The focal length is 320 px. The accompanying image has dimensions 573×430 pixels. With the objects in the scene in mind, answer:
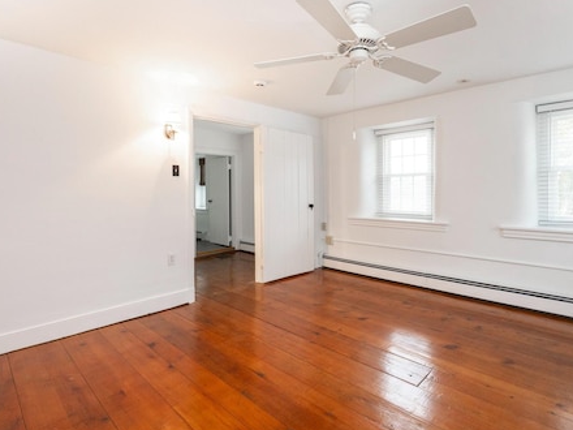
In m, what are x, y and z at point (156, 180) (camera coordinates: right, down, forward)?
(-1.31, -0.37, 3.43)

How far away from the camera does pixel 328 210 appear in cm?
513

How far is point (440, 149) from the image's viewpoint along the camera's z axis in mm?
3723

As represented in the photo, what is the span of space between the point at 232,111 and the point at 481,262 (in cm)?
342

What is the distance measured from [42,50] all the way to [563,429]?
14.2 feet

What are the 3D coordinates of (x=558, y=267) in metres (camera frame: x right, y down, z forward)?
(2.68, 0.51, 2.96)

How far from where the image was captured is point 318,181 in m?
5.09

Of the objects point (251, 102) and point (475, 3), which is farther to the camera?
point (251, 102)

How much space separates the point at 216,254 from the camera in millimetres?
6470

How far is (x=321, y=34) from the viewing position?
2232 mm

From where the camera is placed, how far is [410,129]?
4.24 m

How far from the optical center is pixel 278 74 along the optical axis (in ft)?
10.1

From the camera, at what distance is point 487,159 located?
335 centimetres

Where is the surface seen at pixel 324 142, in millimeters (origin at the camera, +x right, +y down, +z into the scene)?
(642, -1183, 5074)

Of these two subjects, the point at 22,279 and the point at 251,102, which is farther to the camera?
the point at 251,102

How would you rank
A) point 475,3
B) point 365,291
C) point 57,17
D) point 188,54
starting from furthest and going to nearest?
point 365,291
point 188,54
point 57,17
point 475,3

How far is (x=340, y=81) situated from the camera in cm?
229

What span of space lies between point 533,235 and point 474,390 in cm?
200

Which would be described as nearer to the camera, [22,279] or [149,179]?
[22,279]

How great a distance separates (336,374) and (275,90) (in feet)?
9.51

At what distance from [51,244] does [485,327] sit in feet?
12.4

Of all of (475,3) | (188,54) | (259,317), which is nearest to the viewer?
(475,3)

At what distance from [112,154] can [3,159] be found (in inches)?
29.2
